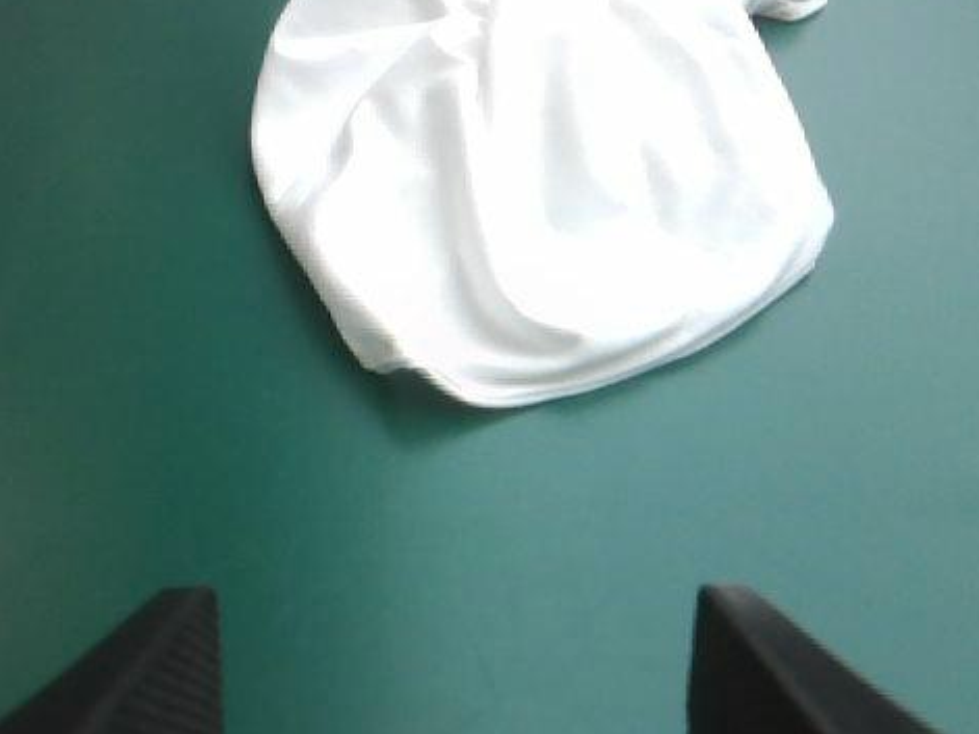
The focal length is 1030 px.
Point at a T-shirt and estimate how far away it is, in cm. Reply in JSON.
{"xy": [539, 169], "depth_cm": 39.8}
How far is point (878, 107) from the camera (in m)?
0.461
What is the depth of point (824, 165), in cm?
43.3
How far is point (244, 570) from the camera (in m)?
0.297
